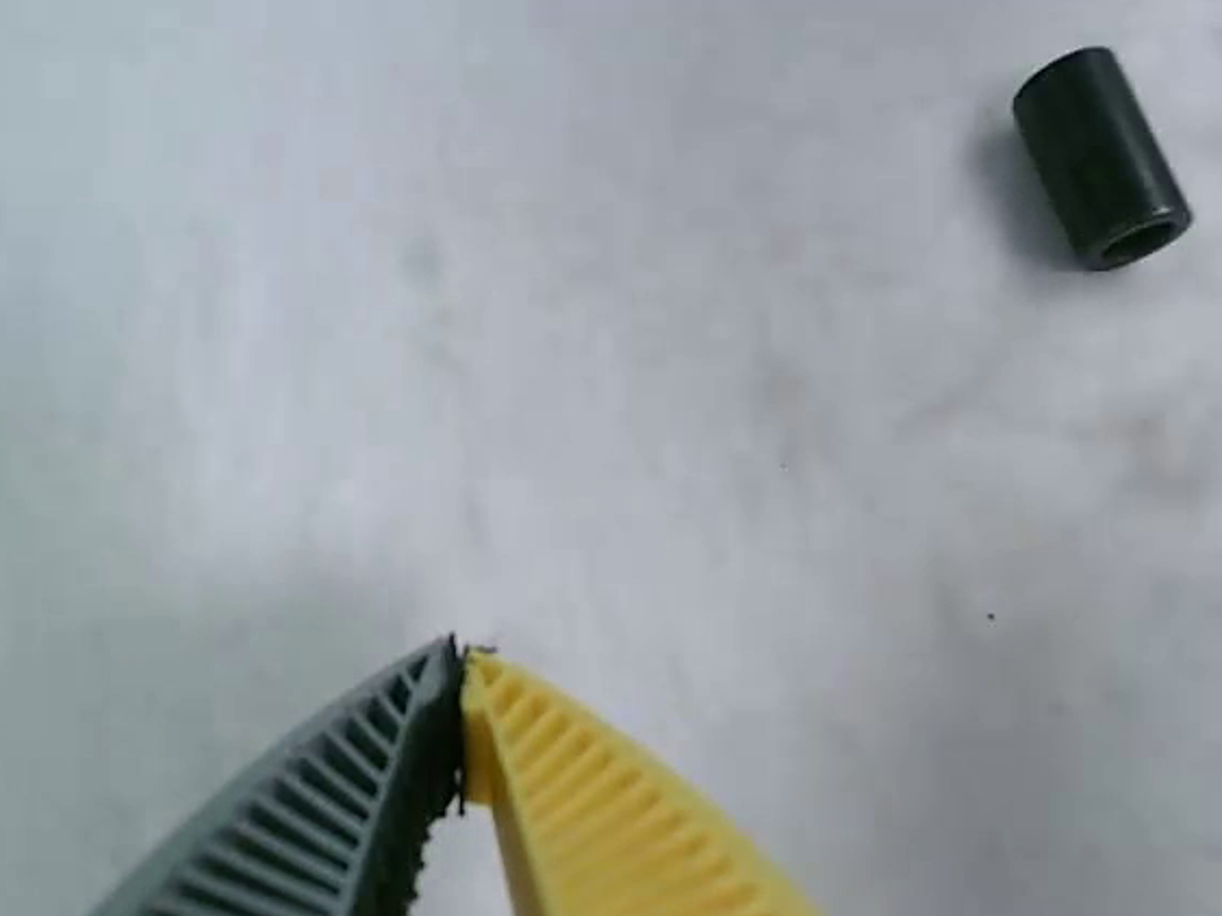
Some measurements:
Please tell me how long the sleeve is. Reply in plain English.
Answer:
I'd guess 3.8 centimeters.
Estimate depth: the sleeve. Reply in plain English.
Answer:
Around 16.7 centimeters.
